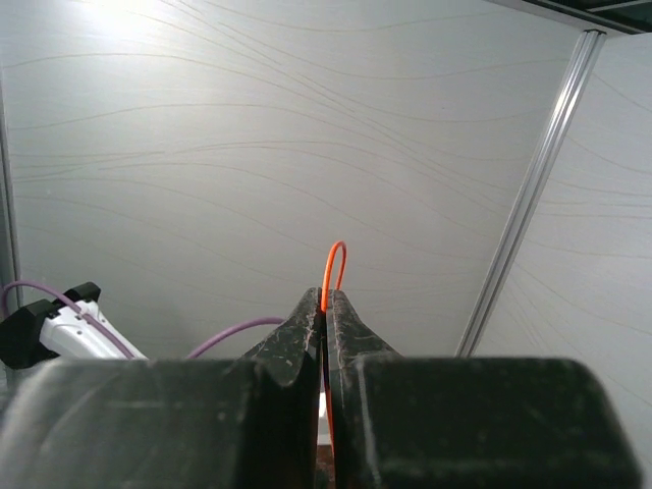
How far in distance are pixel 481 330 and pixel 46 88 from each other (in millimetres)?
1037

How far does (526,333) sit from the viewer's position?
86.4cm

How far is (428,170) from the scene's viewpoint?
845mm

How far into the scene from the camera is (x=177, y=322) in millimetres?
875

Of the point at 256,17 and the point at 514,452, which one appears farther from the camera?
the point at 256,17

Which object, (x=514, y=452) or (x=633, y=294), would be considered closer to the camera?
(x=514, y=452)

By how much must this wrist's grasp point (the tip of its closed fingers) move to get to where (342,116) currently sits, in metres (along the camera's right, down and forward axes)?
(0.033, -0.271, 0.624)

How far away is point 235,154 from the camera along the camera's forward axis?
76.4cm

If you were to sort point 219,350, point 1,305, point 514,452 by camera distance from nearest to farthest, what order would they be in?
point 514,452
point 1,305
point 219,350

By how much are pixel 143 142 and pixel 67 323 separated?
0.379 meters

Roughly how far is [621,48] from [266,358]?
3.102 feet

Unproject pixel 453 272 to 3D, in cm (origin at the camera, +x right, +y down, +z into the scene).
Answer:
(29.7, 5.9, 95.0)

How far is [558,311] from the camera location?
792mm

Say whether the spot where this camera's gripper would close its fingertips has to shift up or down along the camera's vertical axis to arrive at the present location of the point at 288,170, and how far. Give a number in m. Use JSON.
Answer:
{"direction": "up", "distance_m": 0.171}

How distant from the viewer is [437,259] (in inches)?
36.52

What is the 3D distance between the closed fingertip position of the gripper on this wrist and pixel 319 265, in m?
0.735

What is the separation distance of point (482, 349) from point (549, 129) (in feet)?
1.751

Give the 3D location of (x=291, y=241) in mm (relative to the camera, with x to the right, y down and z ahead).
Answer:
(-78, -12, 853)

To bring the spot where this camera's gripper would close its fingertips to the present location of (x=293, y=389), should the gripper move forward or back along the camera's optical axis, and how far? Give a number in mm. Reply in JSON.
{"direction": "back", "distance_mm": 106}

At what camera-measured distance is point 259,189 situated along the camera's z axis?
799 mm

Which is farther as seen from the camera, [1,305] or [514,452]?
[1,305]

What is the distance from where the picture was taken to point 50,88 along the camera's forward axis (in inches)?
26.48

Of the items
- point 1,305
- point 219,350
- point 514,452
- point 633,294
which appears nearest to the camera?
point 514,452

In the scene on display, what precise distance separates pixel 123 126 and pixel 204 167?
15.4 centimetres

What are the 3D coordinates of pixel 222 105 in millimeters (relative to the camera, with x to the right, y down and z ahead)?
(-194, -260, 728)

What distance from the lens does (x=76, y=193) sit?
2.440 feet

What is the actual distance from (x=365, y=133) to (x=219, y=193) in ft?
1.020
